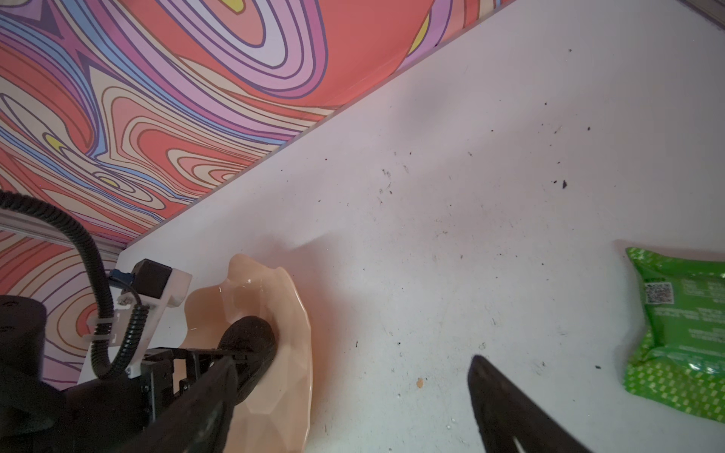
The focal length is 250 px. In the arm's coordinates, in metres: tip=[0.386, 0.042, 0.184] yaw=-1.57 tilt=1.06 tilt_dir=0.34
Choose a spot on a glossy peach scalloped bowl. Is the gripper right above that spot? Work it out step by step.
Glossy peach scalloped bowl: at (270, 420)
Spot straight below the gripper: (444, 370)
Gap right in the image: about -0.191 m
Gap up in the image: about -0.044 m
Image right, in the arm's axes = (cos(yaw), sin(yaw)) = (cos(-1.57), sin(-1.57)) = (0.001, -1.000)
Image up, in the arm's axes = (-sin(yaw), cos(yaw)) = (1.000, 0.001)
Move = gap right * image right + gap up * image up = -0.191 * (0.001, -1.000) + (-0.044) * (1.000, 0.001) = (-0.044, 0.191) m
Goal = tip + move = (0.386, 0.042) + (-0.044, 0.191) = (0.342, 0.233) m
Distance to move = sqrt((-0.044)^2 + 0.191^2) = 0.196 m
Lined up (within 0.02 m)? 0.196 >= 0.02, so no
